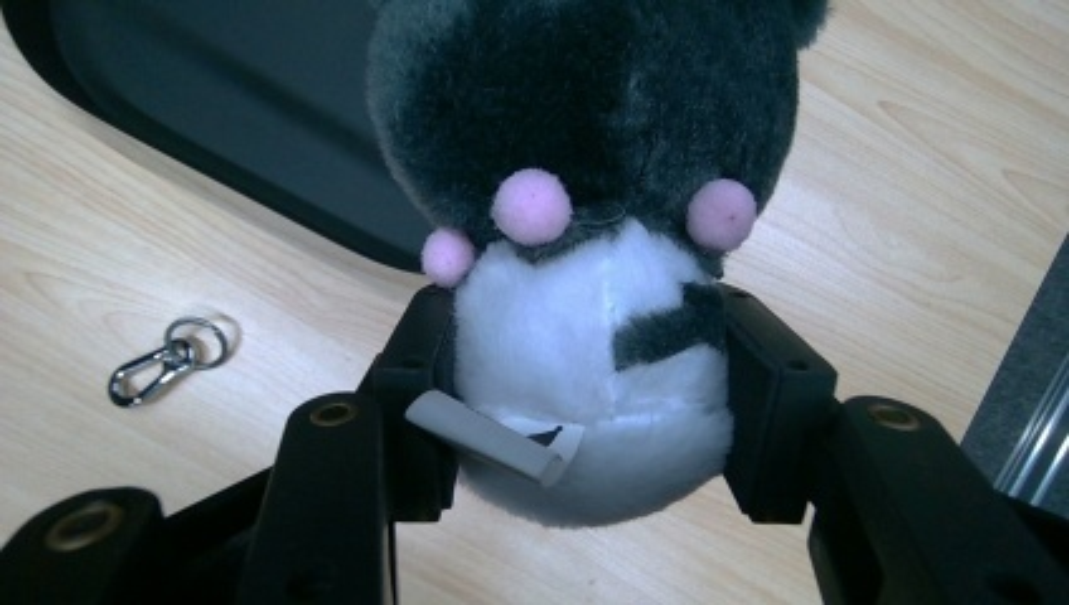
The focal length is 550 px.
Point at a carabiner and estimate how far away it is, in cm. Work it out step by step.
Location: (175, 356)
Edges: (112, 395), (195, 351)
Size in pixels = sqrt((195 - 112)**2 + (395 - 351)**2) = 94 px
Real size ~ 4.8 cm
Depth = focal length * real size / size in pixels = 550 * 4.8 / 94 = 28.1 cm
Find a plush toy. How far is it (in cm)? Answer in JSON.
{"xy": [583, 119], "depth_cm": 6.5}
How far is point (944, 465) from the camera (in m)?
0.061
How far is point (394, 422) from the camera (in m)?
0.073
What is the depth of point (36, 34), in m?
0.275
